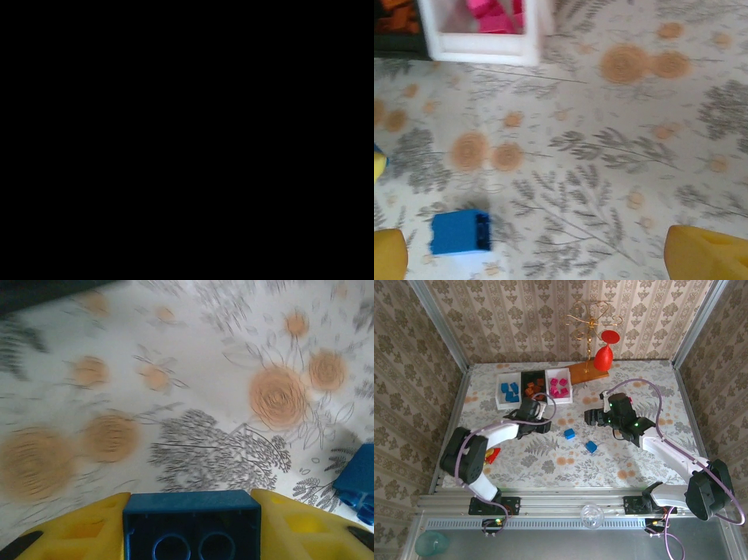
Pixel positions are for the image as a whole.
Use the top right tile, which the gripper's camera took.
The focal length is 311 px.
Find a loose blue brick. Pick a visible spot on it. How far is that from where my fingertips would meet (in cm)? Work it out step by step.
Where the fingertips would meet: at (535, 243), depth ≈ 9.3 cm
Loose blue brick: at (460, 232), depth ≈ 24.4 cm
Ahead = object depth - fingertip depth = 24.4 - 9.3 = 15.1 cm
Right of the fingertips ≈ -5.8 cm
Down from the fingertips ≈ 4.9 cm
Distance = √(ahead² + right² + down²) = √(15.1² + (-5.8)² + 4.9²) = 16.9 cm
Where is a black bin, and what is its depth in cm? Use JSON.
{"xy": [387, 42], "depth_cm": 35.0}
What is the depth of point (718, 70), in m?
0.269
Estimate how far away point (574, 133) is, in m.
0.284
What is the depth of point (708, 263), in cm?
7.2
